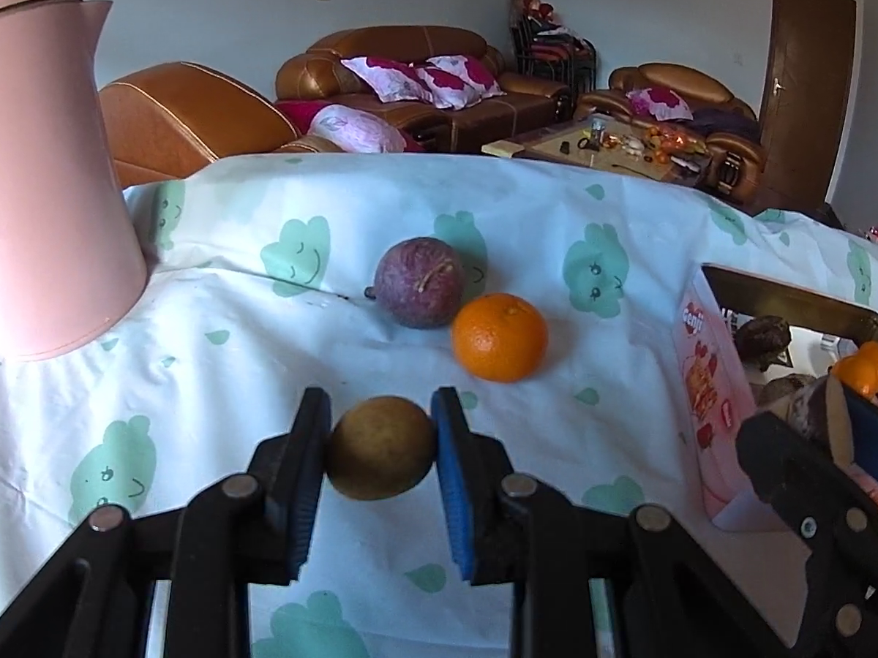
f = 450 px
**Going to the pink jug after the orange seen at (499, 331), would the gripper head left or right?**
Left

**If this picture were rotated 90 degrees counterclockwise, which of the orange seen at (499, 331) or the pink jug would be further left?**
The pink jug

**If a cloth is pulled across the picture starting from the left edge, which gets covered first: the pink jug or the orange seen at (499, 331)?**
The pink jug

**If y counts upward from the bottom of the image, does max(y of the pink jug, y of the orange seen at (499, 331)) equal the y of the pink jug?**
Yes

